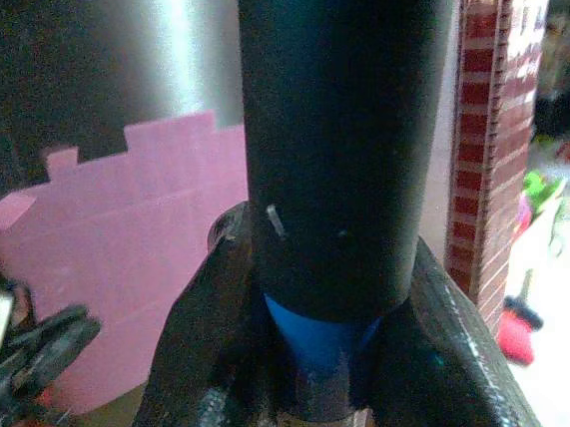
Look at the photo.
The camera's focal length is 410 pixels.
If I drew a straight line from the surface at (374,390) to the surface at (494,141), how long would it be, in cm?
Answer: 68
distance from camera to the surface at (11,351), in cm?
Answer: 27
Estimate the true distance between the surface at (11,351) and the surface at (471,111). Report lengths in cm.
Answer: 67
Looking at this photo, what's the depth of the surface at (63,157), in cm?
Answer: 55
What's the distance to the surface at (494,141) from the camera position, in cm?
Answer: 65
